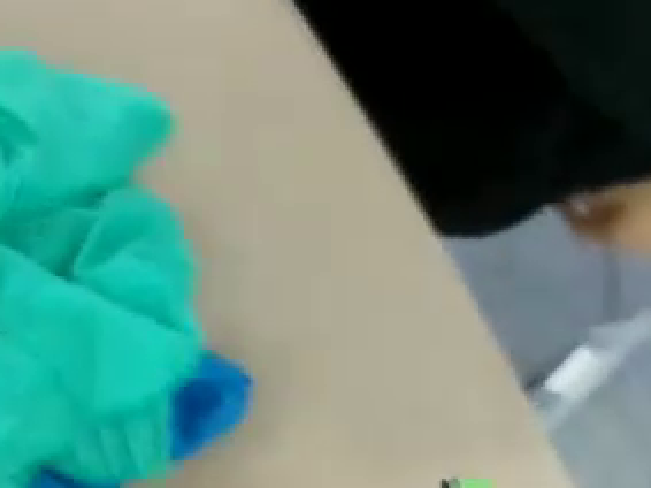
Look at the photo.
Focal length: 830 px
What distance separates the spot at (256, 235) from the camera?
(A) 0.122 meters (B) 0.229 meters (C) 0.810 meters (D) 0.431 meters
(D) 0.431 meters
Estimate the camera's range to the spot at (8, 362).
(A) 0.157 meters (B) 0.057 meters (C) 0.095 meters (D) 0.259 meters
(D) 0.259 meters
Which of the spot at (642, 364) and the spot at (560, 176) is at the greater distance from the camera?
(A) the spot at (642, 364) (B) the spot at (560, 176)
(A) the spot at (642, 364)
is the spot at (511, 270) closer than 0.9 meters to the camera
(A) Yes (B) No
(B) No
